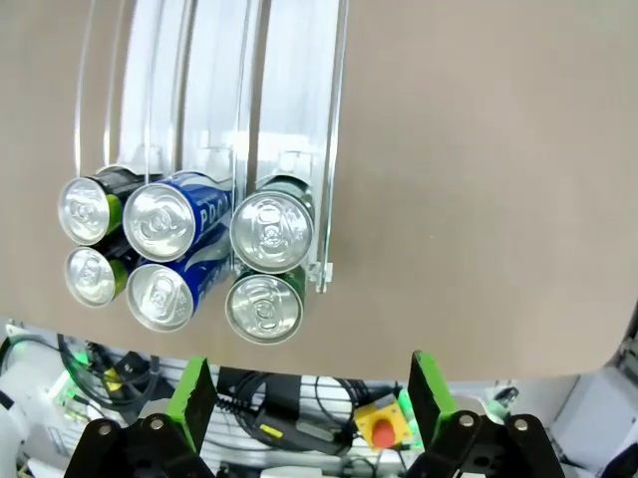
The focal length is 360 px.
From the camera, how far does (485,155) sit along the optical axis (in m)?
0.337

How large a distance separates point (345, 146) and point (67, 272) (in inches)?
10.74

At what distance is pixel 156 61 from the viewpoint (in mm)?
305

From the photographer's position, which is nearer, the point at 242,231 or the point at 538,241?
the point at 242,231

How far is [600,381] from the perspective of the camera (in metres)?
1.324

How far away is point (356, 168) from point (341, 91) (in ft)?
0.252

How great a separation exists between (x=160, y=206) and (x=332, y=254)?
195 millimetres

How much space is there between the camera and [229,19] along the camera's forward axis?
0.967ft

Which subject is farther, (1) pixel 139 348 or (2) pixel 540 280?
(1) pixel 139 348

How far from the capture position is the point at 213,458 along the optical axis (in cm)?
64.9

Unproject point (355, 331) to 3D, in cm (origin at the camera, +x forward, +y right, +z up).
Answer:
(39.4, 4.0, -9.2)

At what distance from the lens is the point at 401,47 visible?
1.007 feet

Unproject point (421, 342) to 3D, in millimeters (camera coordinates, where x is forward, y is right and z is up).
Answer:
(399, 117, -108)

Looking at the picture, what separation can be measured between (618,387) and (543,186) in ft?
5.579

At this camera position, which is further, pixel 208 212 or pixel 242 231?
pixel 208 212

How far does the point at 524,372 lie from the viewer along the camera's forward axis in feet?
1.368

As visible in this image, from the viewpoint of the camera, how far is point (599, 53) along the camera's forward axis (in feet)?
0.964
